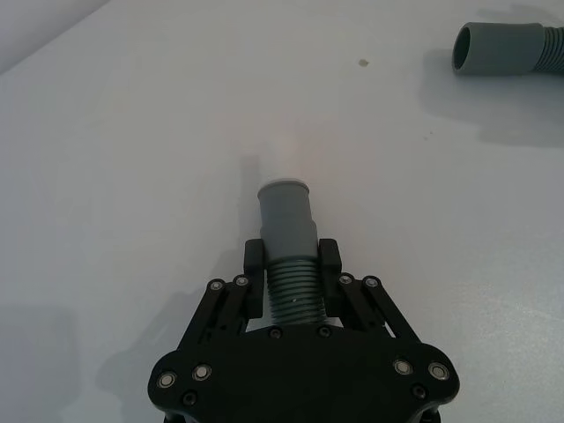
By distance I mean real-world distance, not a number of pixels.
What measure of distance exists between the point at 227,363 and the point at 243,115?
147 mm

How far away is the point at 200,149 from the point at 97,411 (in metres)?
0.14

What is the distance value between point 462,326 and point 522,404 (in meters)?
0.04

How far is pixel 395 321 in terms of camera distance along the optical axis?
0.421 feet

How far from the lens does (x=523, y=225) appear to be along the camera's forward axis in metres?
0.18

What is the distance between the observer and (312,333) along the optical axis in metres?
0.12

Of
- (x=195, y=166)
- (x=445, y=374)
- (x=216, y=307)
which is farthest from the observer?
(x=195, y=166)

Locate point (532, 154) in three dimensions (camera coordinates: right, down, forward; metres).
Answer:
(0.146, -0.034, 0.199)

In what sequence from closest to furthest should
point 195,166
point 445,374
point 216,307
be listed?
1. point 445,374
2. point 216,307
3. point 195,166

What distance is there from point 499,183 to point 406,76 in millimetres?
83

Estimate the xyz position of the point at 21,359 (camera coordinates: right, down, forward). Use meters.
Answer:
(-0.118, 0.067, 0.156)

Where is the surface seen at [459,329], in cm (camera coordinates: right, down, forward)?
(8.1, 5.3, 15.6)

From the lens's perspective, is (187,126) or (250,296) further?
(187,126)

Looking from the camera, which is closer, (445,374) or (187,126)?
(445,374)

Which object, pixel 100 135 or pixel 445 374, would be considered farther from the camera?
pixel 100 135

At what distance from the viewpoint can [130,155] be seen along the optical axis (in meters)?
0.20

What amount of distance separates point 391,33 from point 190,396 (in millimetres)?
237

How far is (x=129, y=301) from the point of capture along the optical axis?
166 millimetres

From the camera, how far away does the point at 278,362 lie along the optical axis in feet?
0.35

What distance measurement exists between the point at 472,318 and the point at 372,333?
0.223 feet

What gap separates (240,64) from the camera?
0.22 metres

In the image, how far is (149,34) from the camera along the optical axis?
240 mm

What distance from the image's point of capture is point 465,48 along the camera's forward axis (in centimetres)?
21.4
